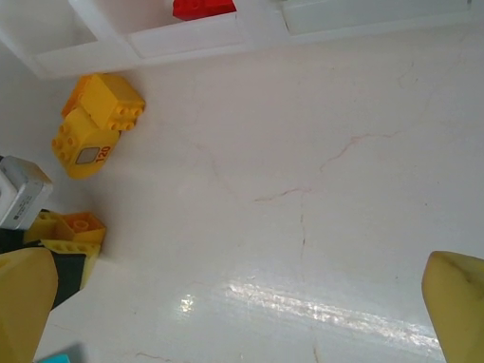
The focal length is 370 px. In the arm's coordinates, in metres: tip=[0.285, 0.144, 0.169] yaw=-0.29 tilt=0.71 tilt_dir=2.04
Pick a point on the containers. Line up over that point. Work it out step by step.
Containers: pixel (199, 38)
Where the gripper would land: (368, 196)
Error right in the picture ≈ -0.099 m
Error up in the picture ≈ 0.100 m
Picture right, in the arm's axes = (cos(yaw), sin(yaw)) = (cos(-0.29), sin(-0.29)) = (0.958, -0.286)
Picture up, in the arm's axes = (-sin(yaw), cos(yaw)) = (0.286, 0.958)
Move = error right × picture right + error up × picture up = -0.099 × (0.958, -0.286) + 0.100 × (0.286, 0.958) = (-0.066, 0.124) m
Target = tip + move = (0.285, 0.144) + (-0.066, 0.124) = (0.219, 0.268) m
Distance to move = √((-0.066)² + 0.124²) = 0.140 m
Lined up to begin with (within 0.02 m)? 0.140 ≥ 0.02, so no
